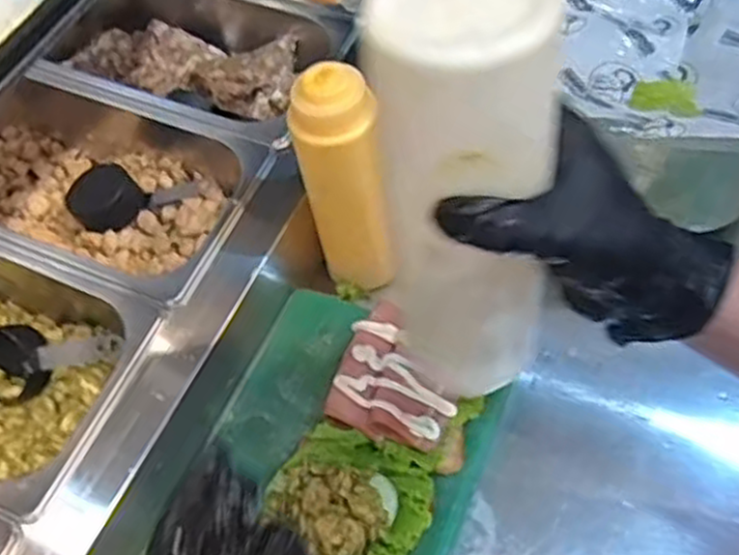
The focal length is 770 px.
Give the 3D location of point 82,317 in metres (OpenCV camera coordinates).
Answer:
(-0.235, 0.033, 0.629)

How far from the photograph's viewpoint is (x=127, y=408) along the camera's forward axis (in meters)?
0.551

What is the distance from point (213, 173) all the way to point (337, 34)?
189 mm

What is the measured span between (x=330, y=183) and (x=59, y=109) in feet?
1.125

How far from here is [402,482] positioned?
1.789 feet

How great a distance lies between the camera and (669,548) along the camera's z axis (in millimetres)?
553

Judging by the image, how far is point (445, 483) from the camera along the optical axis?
566 millimetres

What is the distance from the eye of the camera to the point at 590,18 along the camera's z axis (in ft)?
2.162

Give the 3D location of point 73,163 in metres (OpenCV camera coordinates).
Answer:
(-0.296, -0.114, 0.765)

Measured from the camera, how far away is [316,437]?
552 mm

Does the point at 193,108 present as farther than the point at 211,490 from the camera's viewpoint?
Yes

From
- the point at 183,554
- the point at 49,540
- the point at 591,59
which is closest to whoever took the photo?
the point at 183,554

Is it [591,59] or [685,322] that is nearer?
[685,322]

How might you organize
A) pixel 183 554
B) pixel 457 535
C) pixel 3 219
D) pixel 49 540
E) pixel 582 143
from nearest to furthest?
pixel 183 554
pixel 582 143
pixel 49 540
pixel 457 535
pixel 3 219

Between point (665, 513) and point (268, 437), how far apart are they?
29.6cm

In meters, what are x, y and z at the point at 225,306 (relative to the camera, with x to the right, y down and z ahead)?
(-0.113, 0.023, 0.607)

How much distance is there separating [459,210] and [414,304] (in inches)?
3.57

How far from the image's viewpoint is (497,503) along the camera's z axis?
0.587 metres

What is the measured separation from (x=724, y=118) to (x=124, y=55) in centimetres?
56.9

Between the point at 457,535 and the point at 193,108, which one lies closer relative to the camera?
the point at 457,535

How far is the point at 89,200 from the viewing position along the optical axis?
690 mm

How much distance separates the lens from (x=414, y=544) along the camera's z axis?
522 mm

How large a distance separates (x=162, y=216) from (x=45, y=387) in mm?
183
